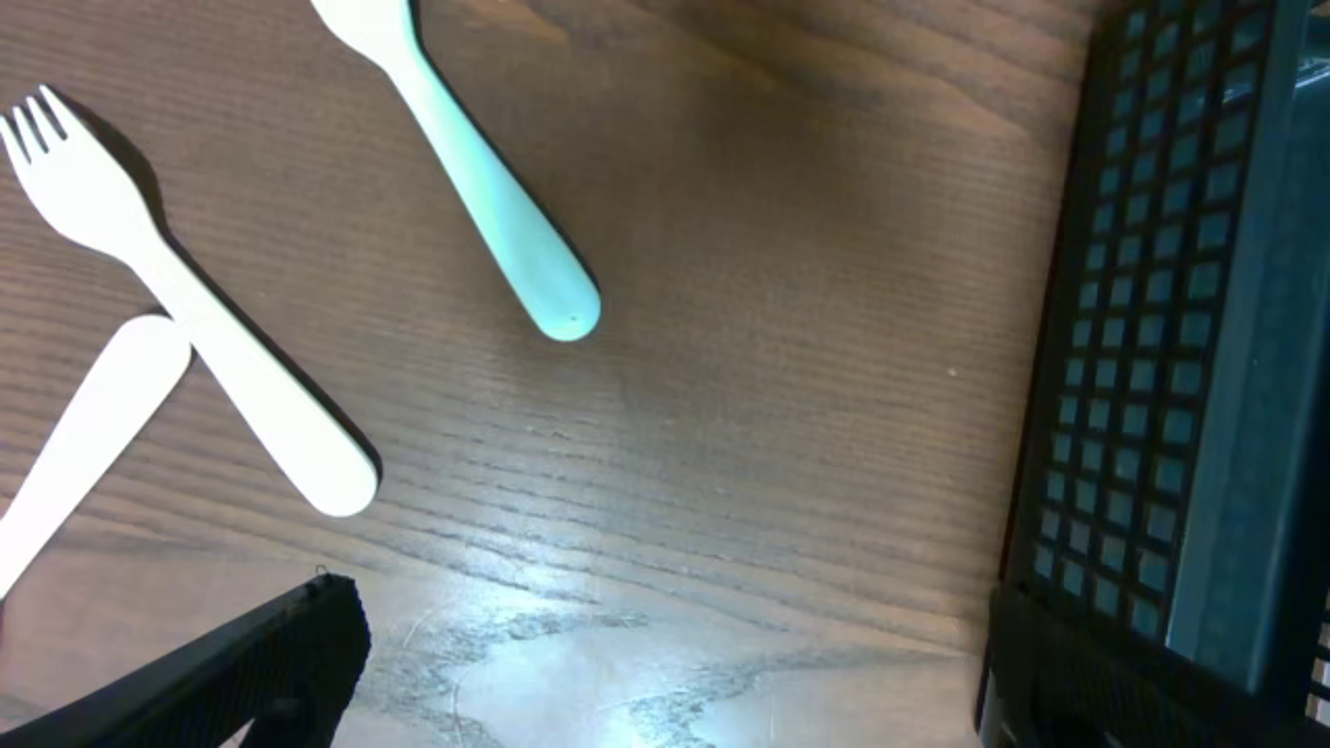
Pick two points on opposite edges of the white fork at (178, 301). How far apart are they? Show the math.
Real span ≈ 15.8 cm
Edges: (13, 114), (361, 508)
Apparent span = √((361 - 13)² + (508 - 114)²) = 526 px
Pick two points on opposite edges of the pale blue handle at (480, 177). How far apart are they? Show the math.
Real span ≈ 10.2 cm
Edges: (404, 63), (585, 334)
Apparent span = √((585 - 404)² + (334 - 63)²) = 326 px
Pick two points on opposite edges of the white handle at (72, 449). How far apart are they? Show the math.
Real span ≈ 1.9 cm
Edges: (52, 434), (104, 473)
Apparent span = √((104 - 52)² + (473 - 434)²) = 65 px
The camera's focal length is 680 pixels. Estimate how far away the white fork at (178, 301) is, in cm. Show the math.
Depth = focal length × real span / apparent span = 680 × 15.8 / 526 = 20.4 cm
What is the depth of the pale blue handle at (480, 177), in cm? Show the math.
Depth = focal length × real span / apparent span = 680 × 10.2 / 326 = 21.3 cm
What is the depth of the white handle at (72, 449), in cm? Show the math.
Depth = focal length × real span / apparent span = 680 × 1.9 / 65 = 19.9 cm
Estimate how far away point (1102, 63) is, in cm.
22.7
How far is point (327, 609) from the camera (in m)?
0.09
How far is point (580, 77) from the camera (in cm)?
21.9
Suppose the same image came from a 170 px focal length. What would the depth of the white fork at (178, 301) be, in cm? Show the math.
Depth = focal length × real span / apparent span = 170 × 15.8 / 526 = 5.1 cm
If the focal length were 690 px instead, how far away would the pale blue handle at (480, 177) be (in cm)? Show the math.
Depth = focal length × real span / apparent span = 690 × 10.2 / 326 = 21.6 cm
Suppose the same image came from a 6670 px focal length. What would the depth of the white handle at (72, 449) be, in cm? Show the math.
Depth = focal length × real span / apparent span = 6670 × 1.9 / 65 = 195.0 cm
